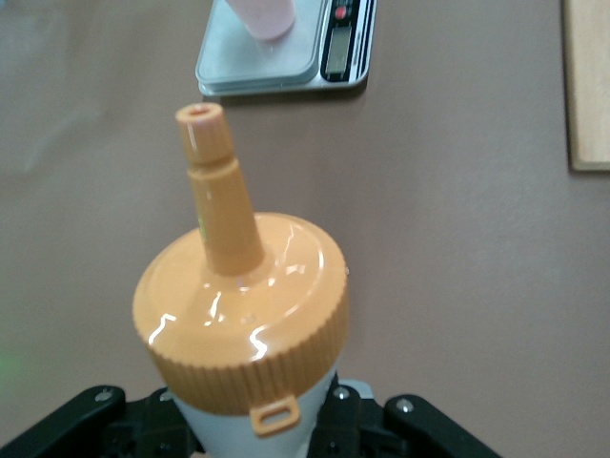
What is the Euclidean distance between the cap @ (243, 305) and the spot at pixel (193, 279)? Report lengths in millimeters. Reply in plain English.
A straight line from the cap @ (243, 305) to the spot at pixel (193, 279) would be 15 millimeters long.

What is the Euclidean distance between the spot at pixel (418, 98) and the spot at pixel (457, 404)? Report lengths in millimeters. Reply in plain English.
A straight line from the spot at pixel (418, 98) to the spot at pixel (457, 404) would be 282 millimeters long.

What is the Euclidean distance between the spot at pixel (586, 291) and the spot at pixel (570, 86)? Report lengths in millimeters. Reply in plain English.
A straight line from the spot at pixel (586, 291) to the spot at pixel (570, 86) would be 179 millimeters long.

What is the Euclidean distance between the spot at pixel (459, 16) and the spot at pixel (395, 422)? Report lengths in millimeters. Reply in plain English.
A straight line from the spot at pixel (459, 16) to the spot at pixel (395, 422) would be 417 millimeters long.

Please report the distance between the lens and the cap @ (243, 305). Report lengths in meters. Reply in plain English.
Along the camera's viewing axis, the cap @ (243, 305) is 0.077 meters out.

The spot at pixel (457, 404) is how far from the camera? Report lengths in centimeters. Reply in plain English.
The spot at pixel (457, 404) sits 28.6 centimeters from the camera.

